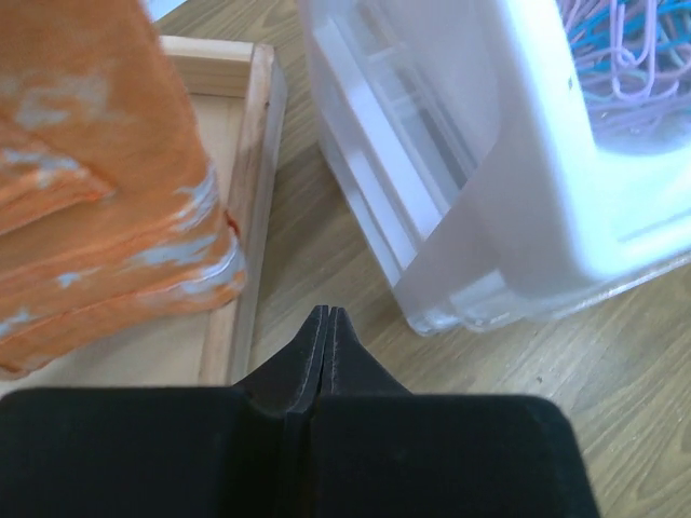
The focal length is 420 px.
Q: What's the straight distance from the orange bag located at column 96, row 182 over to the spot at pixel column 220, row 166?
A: About 202 mm.
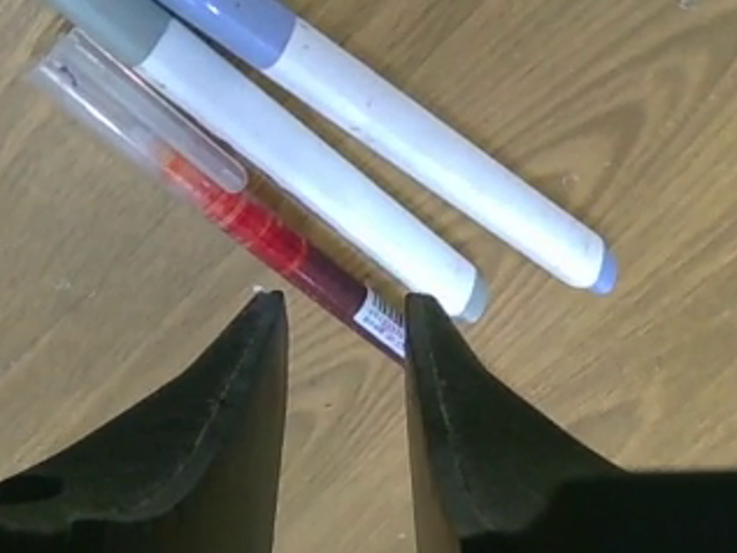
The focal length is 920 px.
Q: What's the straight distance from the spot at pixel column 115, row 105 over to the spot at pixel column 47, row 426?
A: About 93 mm.
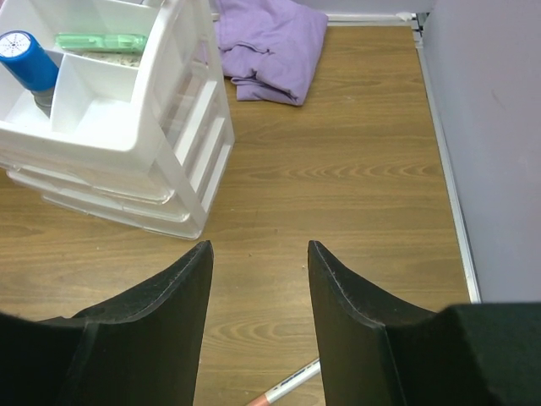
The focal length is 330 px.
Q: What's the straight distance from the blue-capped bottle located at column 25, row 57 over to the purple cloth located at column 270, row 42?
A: About 388 mm.
